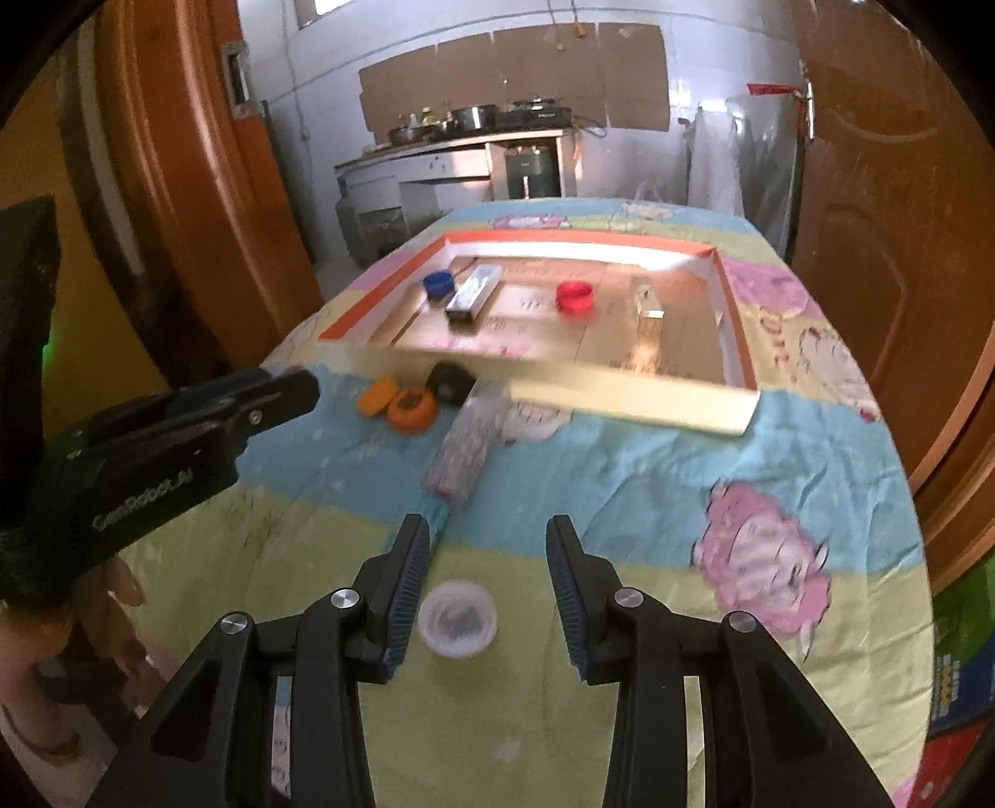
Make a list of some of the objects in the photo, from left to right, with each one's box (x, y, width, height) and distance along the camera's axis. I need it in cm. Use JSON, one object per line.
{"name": "orange bottle cap", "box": [356, 377, 43, 41], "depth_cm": 24.1}
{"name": "orange bottle cap", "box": [387, 387, 51, 47], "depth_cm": 22.6}
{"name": "metal cooking pot", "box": [388, 126, 45, 20], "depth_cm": 148.3}
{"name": "white round cap", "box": [418, 580, 79, 79], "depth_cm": 14.5}
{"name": "blue bottle cap", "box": [423, 270, 32, 31], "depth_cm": 32.8}
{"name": "metal cooking pot", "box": [428, 117, 30, 25], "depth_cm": 137.7}
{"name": "silver rectangular box", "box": [445, 264, 57, 59], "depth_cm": 30.0}
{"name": "metal cooking pot", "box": [451, 104, 48, 30], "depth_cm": 136.7}
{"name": "black gas stove", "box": [496, 101, 76, 31], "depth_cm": 120.9}
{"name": "red bottle cap", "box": [556, 282, 38, 32], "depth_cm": 28.2}

